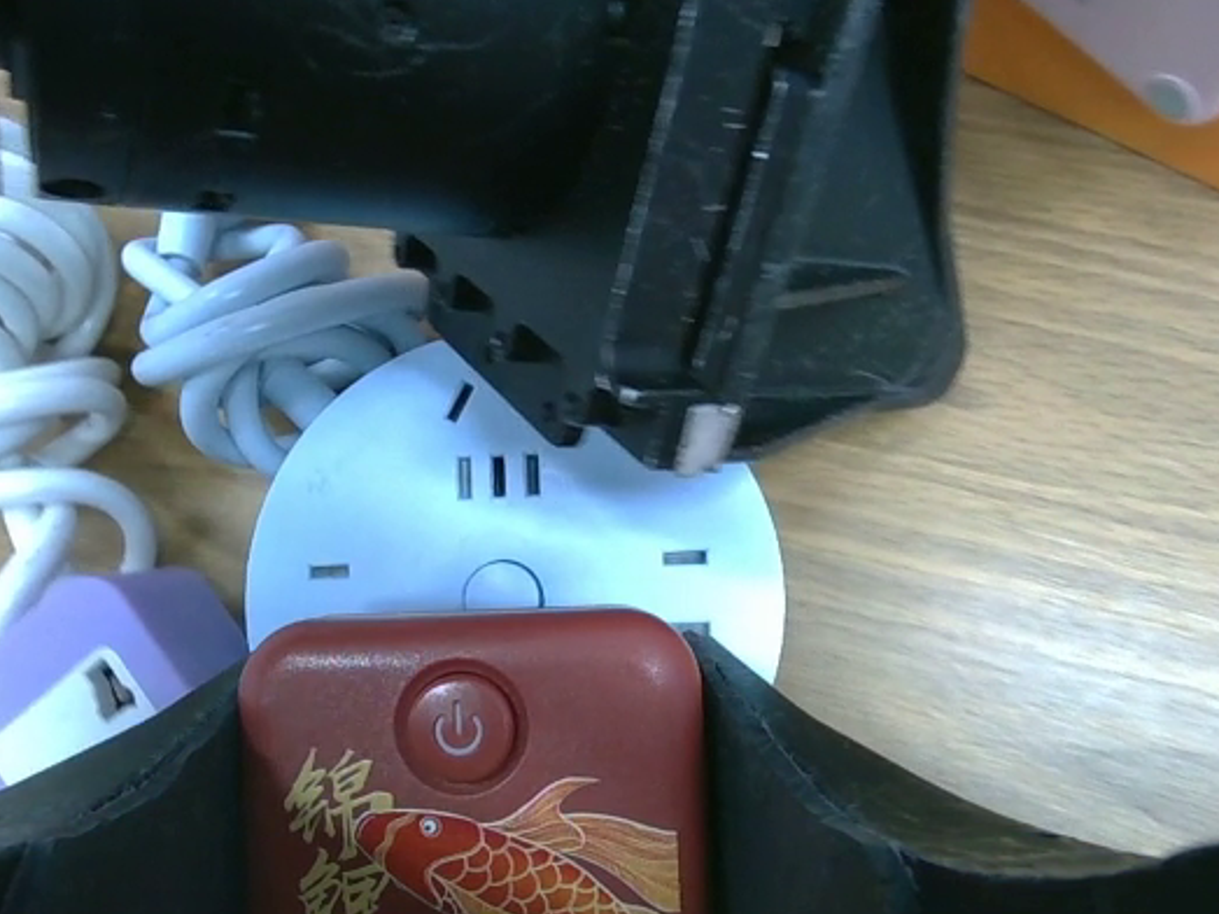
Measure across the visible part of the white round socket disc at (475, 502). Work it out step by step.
Physical size ≈ 8.7 cm
Edges: (271, 489), (773, 523)
Size in pixels = √((773 − 271)² + (523 − 489)²) = 503 px
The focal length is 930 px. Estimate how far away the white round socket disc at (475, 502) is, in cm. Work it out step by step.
Depth = focal length × physical size ÷ size in pixels = 930 × 8.7 ÷ 503 = 16.1 cm
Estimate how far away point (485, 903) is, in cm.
10.9
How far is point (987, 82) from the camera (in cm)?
16.7
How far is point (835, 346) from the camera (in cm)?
13.3
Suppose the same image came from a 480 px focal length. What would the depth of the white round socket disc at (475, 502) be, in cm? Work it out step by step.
Depth = focal length × physical size ÷ size in pixels = 480 × 8.7 ÷ 503 = 8.3 cm
